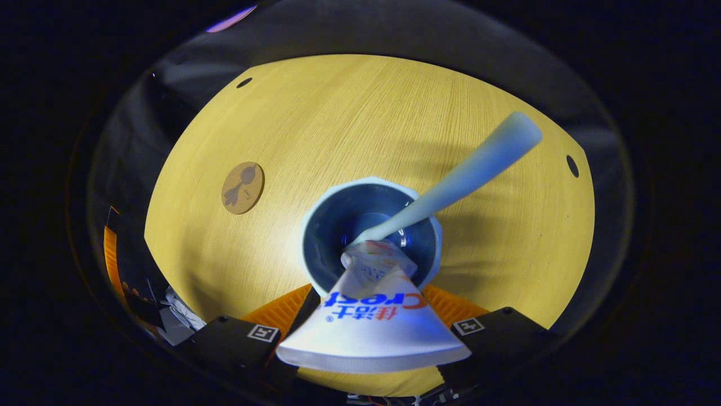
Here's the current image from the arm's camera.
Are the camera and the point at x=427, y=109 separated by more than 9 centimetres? Yes
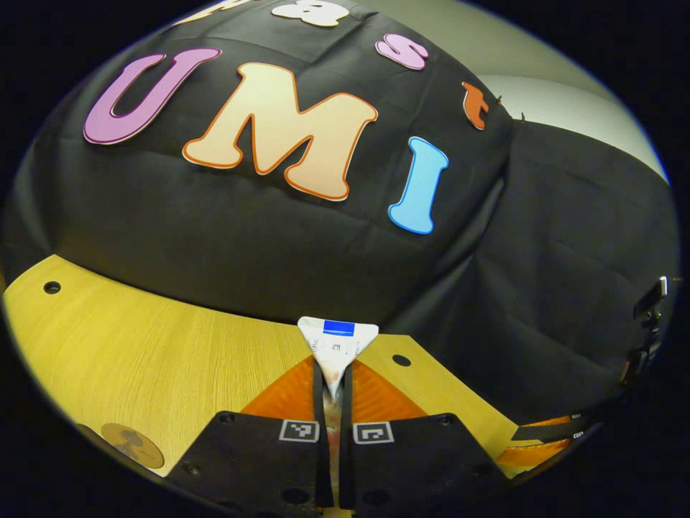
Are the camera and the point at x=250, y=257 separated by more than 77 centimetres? No
